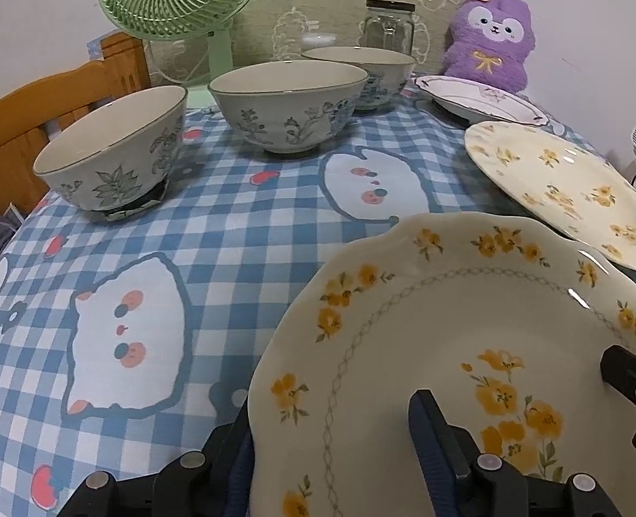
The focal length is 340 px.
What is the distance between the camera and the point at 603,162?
249mm

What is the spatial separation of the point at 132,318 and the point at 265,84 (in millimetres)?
235

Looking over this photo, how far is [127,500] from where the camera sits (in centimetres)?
5.7

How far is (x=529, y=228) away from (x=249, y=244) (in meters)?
0.157

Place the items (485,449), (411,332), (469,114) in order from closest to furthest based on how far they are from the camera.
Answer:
(485,449) < (411,332) < (469,114)

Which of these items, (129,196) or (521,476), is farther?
(129,196)

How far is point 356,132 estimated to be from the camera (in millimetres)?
310

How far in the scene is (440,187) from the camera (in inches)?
9.44

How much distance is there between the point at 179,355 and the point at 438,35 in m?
0.612

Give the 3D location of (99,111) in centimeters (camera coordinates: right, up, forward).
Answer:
(-18.8, 13.4, 22.7)

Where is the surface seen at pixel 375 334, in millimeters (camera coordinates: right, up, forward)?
(23, -30, 131)

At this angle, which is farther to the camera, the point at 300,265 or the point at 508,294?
the point at 300,265

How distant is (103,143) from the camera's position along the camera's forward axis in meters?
0.234

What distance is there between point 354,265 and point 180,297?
9.6 centimetres

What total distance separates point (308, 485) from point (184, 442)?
2.36 inches

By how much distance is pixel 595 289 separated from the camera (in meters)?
0.136

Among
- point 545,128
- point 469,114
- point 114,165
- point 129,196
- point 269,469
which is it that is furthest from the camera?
point 545,128

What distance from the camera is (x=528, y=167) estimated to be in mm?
261

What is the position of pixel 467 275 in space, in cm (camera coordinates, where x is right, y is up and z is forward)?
(7.2, -0.7, 15.2)

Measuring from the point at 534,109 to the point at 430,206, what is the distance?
302 mm

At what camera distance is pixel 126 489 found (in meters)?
0.060

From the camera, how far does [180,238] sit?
0.204 m

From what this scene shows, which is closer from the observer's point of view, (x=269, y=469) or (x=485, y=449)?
(x=269, y=469)
